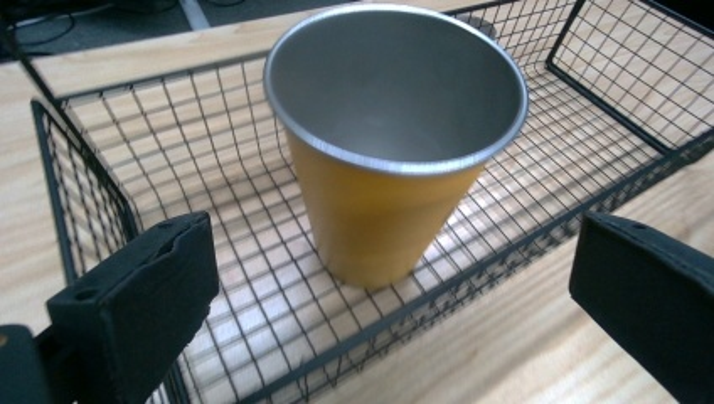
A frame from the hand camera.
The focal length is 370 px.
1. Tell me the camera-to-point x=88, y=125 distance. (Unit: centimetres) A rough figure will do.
Roughly 24 cm
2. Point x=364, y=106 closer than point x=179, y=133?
Yes
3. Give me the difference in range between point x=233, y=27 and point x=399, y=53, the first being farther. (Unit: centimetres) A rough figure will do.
Roughly 17 cm
